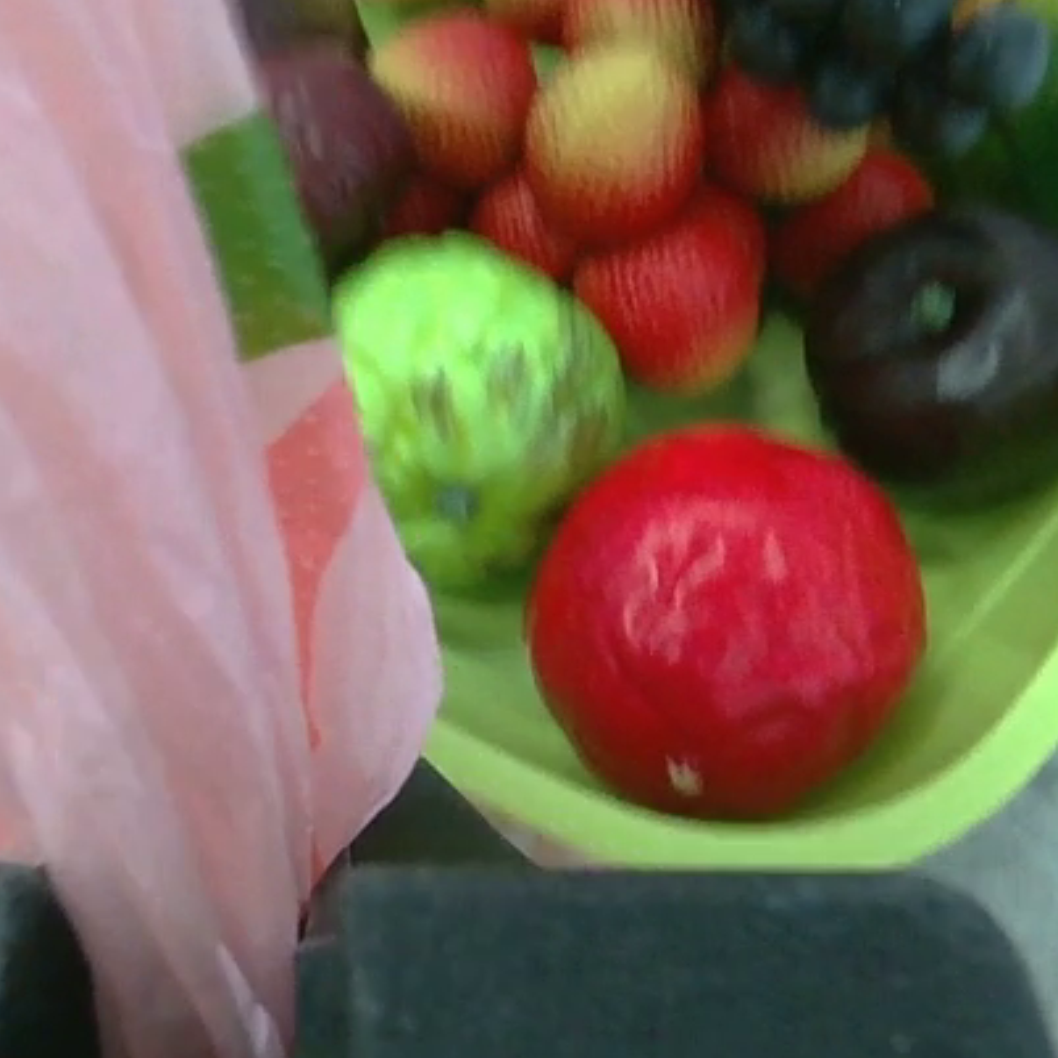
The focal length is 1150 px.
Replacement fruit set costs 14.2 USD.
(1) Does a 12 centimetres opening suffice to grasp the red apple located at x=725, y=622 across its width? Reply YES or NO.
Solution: YES
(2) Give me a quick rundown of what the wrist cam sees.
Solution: A light green container holds a mix of fruit-like items, including a big shiny red one, a bumpy green one, a dark purple one and a cluster of red-and-yellow ones. Pale pink, translucent material hangs down the left side. A dark gripper part runs along the bottom edge.
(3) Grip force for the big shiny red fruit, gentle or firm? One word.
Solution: Gentle
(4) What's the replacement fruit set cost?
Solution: It costs 14.2 USD.
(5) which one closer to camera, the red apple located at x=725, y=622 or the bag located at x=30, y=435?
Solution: the bag
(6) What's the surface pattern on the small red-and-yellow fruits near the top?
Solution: Fine streaks, red blending into yellow
